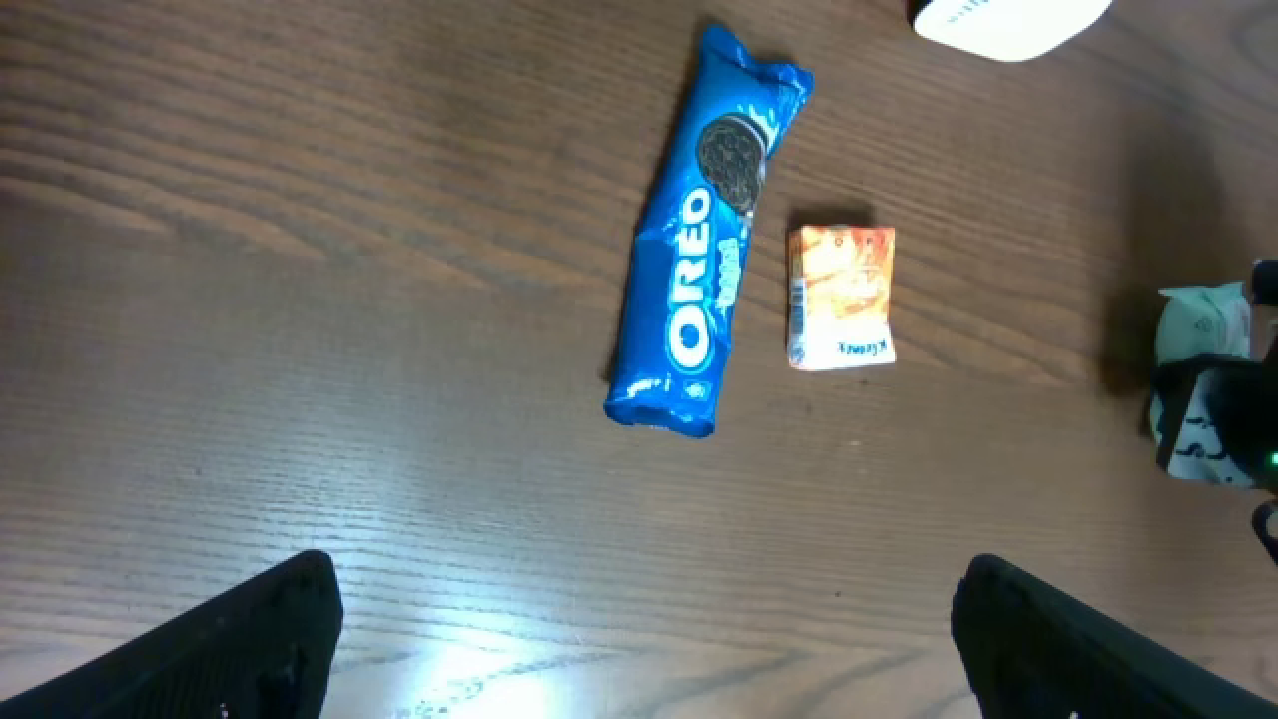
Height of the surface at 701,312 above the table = 3.0 centimetres
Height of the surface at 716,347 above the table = 2.9 centimetres
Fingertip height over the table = 23.4 centimetres
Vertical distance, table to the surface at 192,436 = 0.0 centimetres
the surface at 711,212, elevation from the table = 3.2 centimetres
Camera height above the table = 32.2 centimetres
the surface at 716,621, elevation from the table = 0.0 centimetres
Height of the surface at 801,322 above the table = 2.2 centimetres
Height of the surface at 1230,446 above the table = 8.3 centimetres
